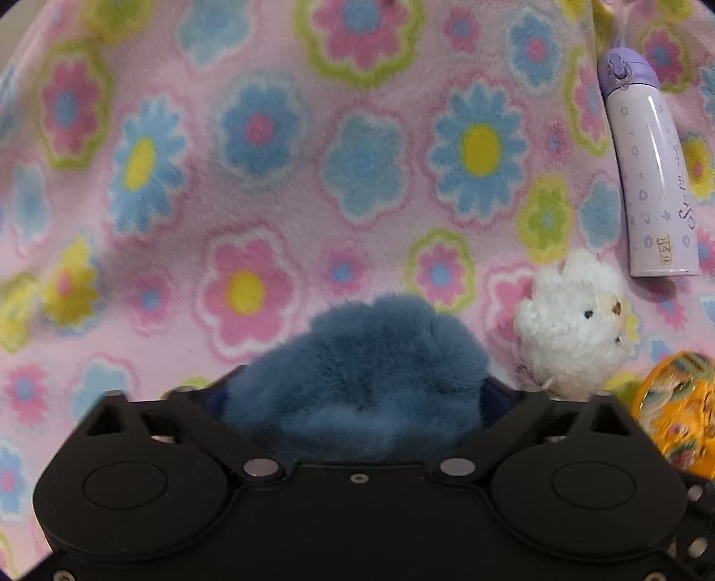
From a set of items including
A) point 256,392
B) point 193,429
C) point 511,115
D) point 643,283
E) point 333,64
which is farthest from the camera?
point 643,283

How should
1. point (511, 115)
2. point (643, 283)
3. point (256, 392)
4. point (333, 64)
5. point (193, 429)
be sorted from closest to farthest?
point (193, 429)
point (256, 392)
point (333, 64)
point (511, 115)
point (643, 283)

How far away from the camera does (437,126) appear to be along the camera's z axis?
159mm

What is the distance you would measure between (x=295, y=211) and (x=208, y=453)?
129 mm

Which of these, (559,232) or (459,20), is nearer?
(459,20)

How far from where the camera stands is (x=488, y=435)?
2.74 inches

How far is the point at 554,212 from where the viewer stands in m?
0.189

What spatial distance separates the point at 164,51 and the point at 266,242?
127 millimetres

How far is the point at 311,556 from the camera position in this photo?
0.127 ft

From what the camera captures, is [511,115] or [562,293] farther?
[511,115]

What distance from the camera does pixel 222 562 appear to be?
0.113 feet

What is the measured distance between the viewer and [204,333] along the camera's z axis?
16.3cm

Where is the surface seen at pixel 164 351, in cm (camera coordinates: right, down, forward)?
(-10.6, 3.2, 15.4)

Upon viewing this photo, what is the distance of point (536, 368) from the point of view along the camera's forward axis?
13.4cm

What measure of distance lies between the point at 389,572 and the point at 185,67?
8.06 inches

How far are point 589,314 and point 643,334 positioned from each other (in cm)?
9.7

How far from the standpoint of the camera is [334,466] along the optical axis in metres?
0.060

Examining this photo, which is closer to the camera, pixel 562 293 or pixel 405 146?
pixel 562 293

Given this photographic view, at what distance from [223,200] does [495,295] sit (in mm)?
159

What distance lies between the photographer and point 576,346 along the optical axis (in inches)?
4.80

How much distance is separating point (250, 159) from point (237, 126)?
19 millimetres

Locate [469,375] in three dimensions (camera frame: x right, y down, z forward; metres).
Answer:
(0.043, 0.033, 0.125)

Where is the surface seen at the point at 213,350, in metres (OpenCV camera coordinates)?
(-0.077, 0.031, 0.160)
